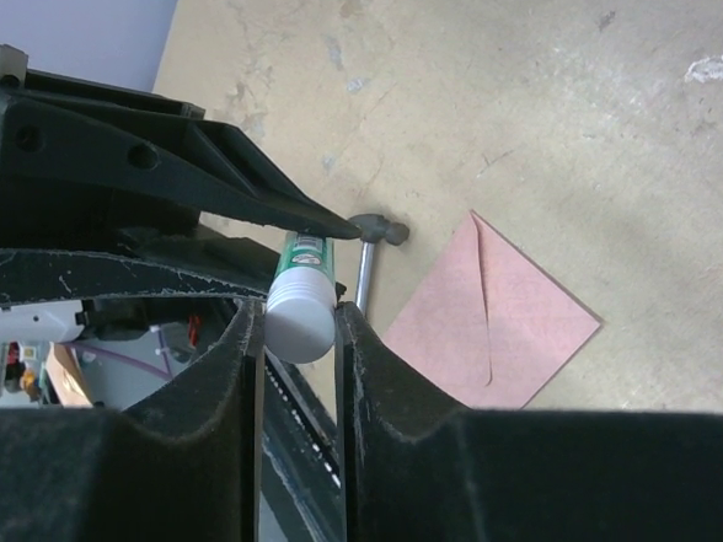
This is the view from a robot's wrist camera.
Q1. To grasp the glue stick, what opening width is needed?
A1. 0.02 m

